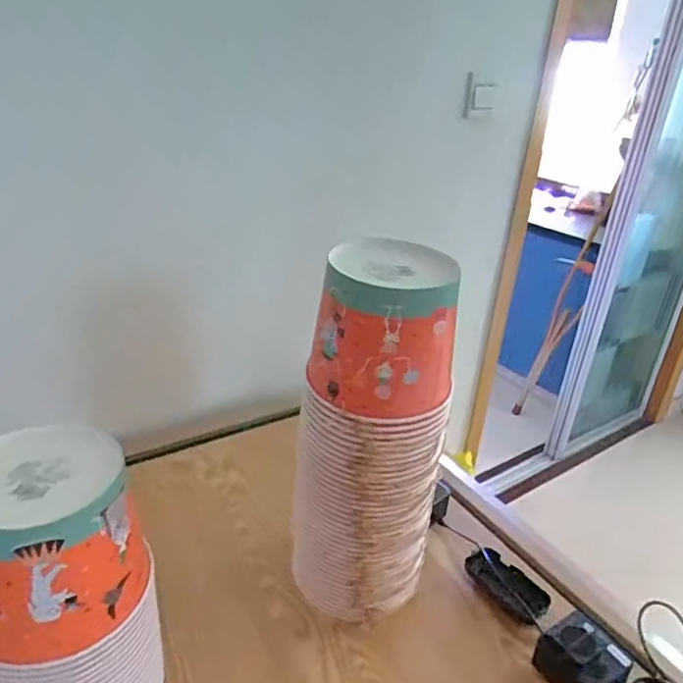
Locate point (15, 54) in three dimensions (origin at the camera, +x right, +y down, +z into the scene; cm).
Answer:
(-38.1, -33.5, 66.6)

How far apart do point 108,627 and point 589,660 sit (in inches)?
19.49

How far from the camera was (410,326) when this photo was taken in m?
0.517

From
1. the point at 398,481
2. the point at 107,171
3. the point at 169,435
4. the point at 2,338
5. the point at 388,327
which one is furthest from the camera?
the point at 169,435

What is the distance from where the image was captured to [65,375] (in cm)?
85.6

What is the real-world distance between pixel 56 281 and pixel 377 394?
20.09 inches

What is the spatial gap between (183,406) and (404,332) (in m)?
0.519

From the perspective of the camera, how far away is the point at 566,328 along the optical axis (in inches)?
91.80

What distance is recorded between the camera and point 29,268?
778 millimetres

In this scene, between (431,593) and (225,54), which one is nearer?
(225,54)

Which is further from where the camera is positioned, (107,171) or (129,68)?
(107,171)

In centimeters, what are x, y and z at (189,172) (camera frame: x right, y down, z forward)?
(-17.6, -19.6, 66.1)

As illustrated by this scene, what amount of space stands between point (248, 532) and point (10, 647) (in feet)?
1.175

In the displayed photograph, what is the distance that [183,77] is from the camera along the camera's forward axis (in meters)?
0.583

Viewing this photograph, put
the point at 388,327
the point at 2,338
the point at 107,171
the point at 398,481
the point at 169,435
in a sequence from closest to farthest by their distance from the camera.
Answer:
the point at 388,327
the point at 398,481
the point at 107,171
the point at 2,338
the point at 169,435

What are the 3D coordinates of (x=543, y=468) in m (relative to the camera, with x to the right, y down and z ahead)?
(0.774, 0.488, 2.188)

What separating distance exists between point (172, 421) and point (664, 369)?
2242 mm

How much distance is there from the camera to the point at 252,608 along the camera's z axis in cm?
68.1

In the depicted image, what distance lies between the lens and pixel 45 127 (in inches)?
27.72

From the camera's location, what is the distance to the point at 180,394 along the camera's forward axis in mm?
896

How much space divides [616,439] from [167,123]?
2453mm

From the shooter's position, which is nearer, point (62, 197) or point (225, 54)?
point (225, 54)

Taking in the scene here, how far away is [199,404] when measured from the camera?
2.997 ft
